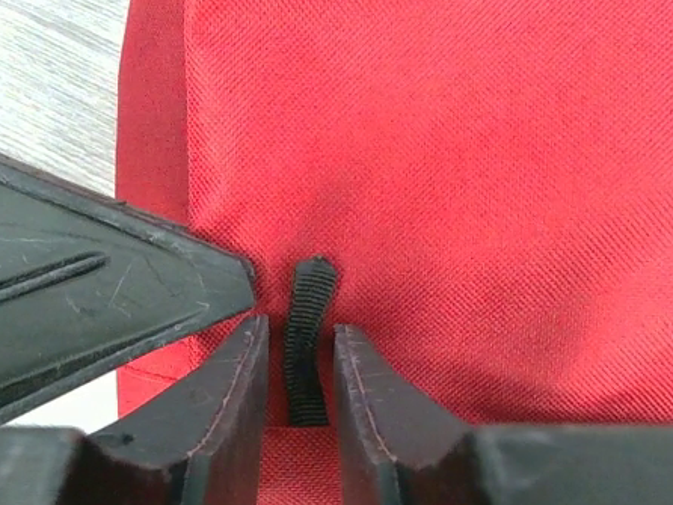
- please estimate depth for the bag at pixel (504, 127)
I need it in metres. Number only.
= 0.150
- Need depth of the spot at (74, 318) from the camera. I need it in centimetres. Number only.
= 12.8
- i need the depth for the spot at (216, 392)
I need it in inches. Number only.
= 3.7
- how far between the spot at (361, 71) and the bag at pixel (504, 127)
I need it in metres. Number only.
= 0.040
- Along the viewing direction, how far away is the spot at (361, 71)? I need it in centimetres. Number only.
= 15.7
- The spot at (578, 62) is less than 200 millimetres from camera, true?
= yes
